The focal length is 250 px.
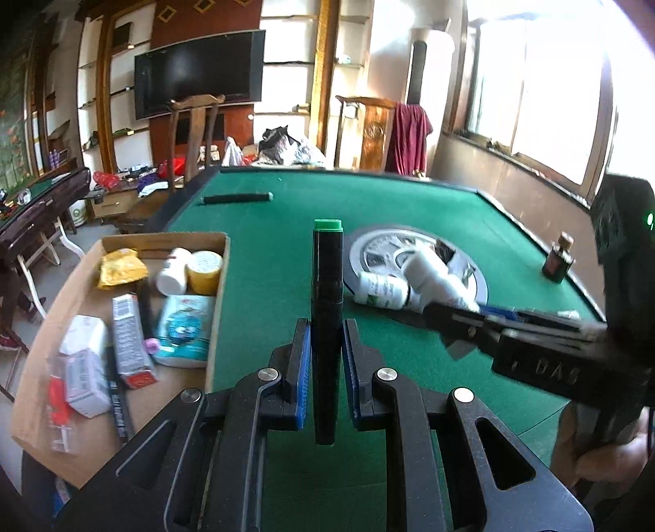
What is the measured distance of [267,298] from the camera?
0.275 meters

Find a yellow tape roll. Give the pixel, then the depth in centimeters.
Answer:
(205, 270), 24.8 centimeters

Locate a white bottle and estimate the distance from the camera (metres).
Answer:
(174, 272), 0.234 metres

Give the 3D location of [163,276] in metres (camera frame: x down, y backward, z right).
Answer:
(0.008, -0.227, -0.168)

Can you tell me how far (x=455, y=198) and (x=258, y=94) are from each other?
1846mm

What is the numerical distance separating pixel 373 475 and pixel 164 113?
8.428ft

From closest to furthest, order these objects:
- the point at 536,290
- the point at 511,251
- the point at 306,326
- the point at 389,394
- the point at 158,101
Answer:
the point at 389,394, the point at 306,326, the point at 536,290, the point at 511,251, the point at 158,101

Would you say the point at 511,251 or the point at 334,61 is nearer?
the point at 511,251

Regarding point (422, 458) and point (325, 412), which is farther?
point (325, 412)

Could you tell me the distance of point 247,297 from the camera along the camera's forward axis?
27.4cm

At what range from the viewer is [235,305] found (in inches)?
10.32

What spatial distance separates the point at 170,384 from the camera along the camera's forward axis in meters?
0.170

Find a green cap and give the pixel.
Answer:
(327, 225)

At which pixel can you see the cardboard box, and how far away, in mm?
(183,379), 177 mm

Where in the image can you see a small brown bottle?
[557,258]

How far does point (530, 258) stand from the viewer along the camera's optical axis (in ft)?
1.346

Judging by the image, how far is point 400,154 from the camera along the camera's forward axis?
3.889ft

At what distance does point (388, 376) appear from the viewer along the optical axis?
7.7cm

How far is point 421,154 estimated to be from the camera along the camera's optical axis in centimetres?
117.2

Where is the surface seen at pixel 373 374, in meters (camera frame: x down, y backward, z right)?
(0.036, -0.079, 0.017)

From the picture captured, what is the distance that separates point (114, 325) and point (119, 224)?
112.2 centimetres

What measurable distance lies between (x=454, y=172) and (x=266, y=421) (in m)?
2.221

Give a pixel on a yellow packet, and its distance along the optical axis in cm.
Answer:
[121,268], 22.0 cm
